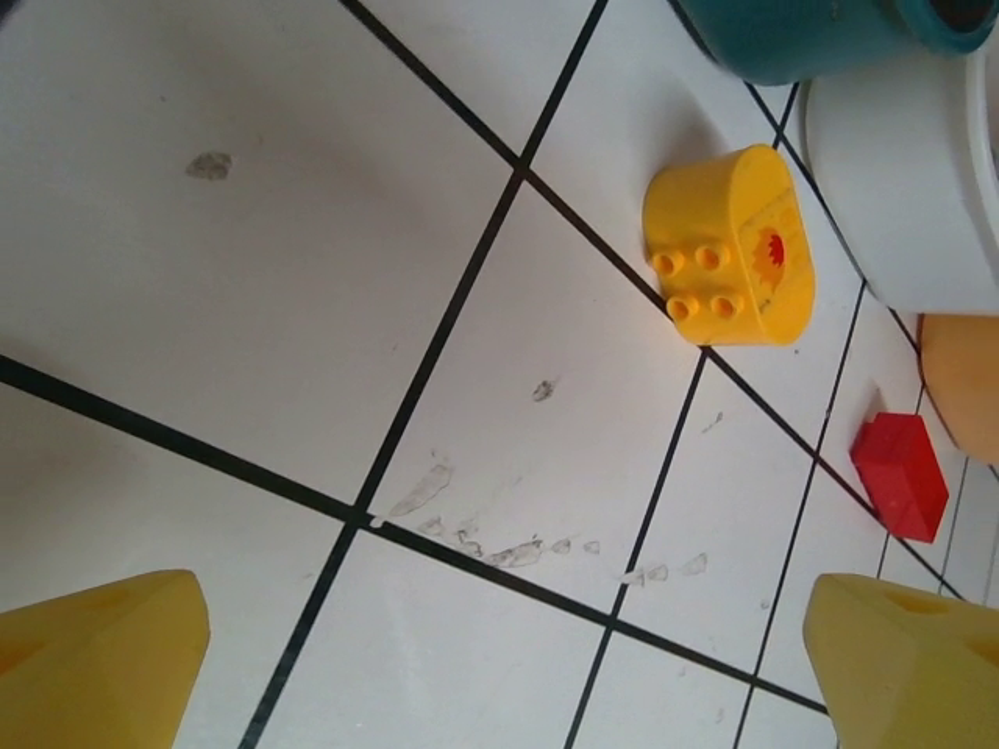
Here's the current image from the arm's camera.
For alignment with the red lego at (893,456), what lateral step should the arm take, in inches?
About 7.2 inches to the right, I think.
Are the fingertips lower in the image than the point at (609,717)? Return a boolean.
False.
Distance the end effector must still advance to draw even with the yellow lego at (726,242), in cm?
10.8 centimetres ahead.
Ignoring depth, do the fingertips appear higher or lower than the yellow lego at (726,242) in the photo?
The fingertips are lower in the photo.
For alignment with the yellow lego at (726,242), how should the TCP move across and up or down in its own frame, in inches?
It's 2.5 inches to the right and 1.1 inches up.
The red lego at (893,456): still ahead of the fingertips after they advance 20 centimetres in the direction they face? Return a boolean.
false
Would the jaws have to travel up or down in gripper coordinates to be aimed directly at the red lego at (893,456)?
In the tool frame, pointing straight at the red lego at (893,456) requires the gripper to move down.
